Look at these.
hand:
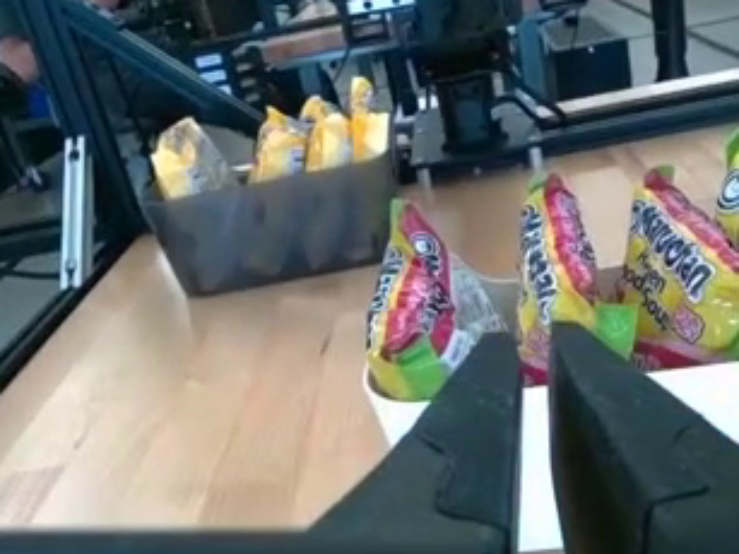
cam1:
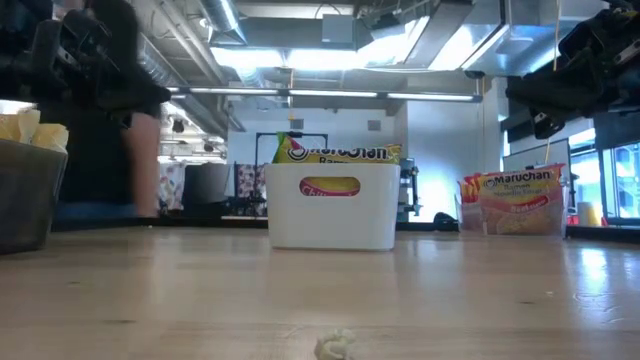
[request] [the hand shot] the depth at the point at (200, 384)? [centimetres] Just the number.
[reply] 50.3
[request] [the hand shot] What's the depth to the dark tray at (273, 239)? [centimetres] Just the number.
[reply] 60.1
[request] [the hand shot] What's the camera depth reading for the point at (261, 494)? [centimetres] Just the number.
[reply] 38.9
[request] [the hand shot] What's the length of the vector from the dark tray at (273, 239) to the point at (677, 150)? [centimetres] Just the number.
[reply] 35.8
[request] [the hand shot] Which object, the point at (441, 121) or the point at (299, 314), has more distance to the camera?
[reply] point at (441, 121)
